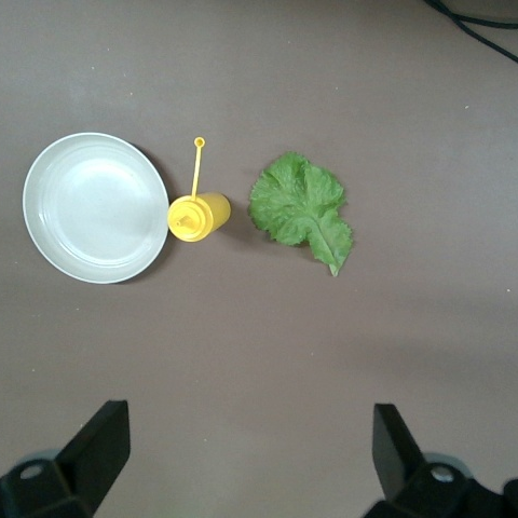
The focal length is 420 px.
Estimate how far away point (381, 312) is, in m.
0.58
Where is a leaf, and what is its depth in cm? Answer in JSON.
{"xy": [297, 196], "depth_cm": 54.7}
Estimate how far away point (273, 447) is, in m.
0.63
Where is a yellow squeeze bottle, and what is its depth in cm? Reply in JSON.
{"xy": [196, 215], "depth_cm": 41.5}
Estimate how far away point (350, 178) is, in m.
0.55
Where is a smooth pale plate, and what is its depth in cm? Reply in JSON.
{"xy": [96, 202], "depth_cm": 56.5}
